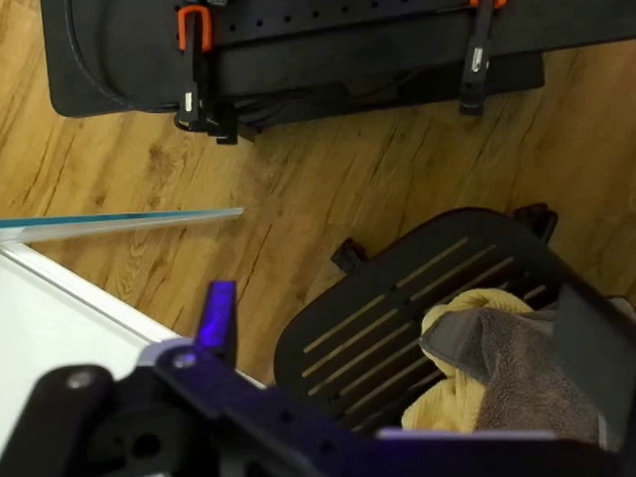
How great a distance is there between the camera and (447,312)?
703 mm

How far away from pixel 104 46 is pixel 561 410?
0.583 m

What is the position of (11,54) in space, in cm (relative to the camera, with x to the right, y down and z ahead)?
(-76.0, -45.8, 142.4)

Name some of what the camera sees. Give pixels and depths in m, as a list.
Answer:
- towel (531,379): 0.627 m
- slatted seat (370,318): 0.807 m

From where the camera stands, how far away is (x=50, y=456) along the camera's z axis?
87 mm

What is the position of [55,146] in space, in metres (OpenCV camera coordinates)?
(-0.643, -0.226, 1.414)

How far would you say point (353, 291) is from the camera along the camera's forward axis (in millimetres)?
808

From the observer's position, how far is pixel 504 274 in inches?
30.23

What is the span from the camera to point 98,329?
138.0 centimetres

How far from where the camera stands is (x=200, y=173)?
4.392 ft

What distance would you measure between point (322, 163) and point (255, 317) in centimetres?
37.8

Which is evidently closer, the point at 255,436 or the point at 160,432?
the point at 255,436

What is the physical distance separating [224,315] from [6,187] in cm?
152.7

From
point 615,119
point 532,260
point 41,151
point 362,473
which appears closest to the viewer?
point 362,473

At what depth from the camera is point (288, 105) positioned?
48.63 inches

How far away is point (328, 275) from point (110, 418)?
3.902ft

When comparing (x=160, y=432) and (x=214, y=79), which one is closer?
(x=160, y=432)

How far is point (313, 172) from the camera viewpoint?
4.207 feet
